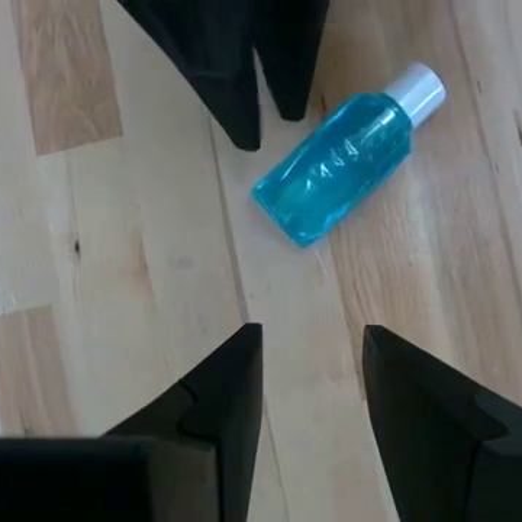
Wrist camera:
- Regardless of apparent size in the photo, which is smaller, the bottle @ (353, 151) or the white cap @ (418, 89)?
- The white cap
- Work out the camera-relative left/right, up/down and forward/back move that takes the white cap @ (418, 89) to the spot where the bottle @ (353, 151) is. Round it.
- Left by 1 inch, down by 1 inch, forward by 0 inches
